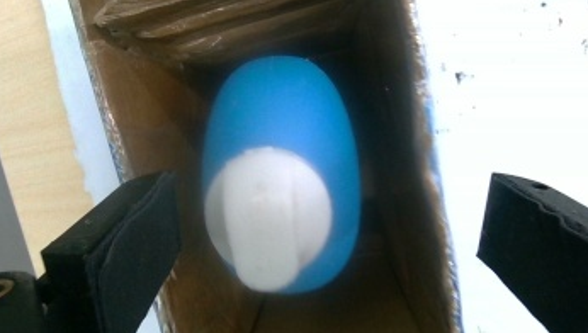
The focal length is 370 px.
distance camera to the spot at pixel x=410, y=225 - 15.0 cm.
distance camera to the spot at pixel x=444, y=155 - 27.8 cm.
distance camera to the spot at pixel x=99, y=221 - 7.0 cm.
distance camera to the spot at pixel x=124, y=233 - 7.0 cm.
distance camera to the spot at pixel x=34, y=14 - 30.8 cm.
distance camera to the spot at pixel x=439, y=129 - 27.6 cm.
